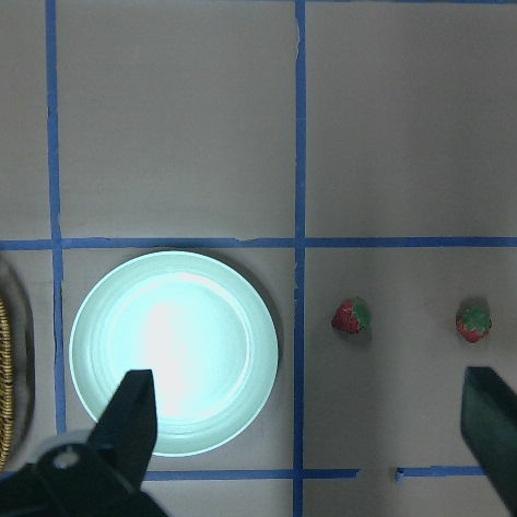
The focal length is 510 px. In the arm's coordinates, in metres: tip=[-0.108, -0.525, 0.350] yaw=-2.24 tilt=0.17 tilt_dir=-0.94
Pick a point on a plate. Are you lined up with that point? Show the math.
Plate: pixel (176, 314)
Where the gripper would land: (275, 285)
Offset right in the image ≈ -0.096 m
Offset up in the image ≈ -0.026 m
Image right, in the arm's axes = (cos(yaw), sin(yaw)) = (cos(-2.24), sin(-2.24)) = (-0.620, -0.784)
Image up, in the arm's axes = (-sin(yaw), cos(yaw)) = (0.784, -0.620)
Move = offset right × image right + offset up × image up = -0.096 × (-0.620, -0.784) + (-0.026) × (0.784, -0.620) = (0.039, 0.091) m
Target = tip + move = (-0.108, -0.525) + (0.039, 0.091) = (-0.069, -0.434) m
Distance to move = √(0.039² + 0.091²) = 0.099 m
Lined up (within 0.02 m)? 0.099 ≥ 0.02, so no
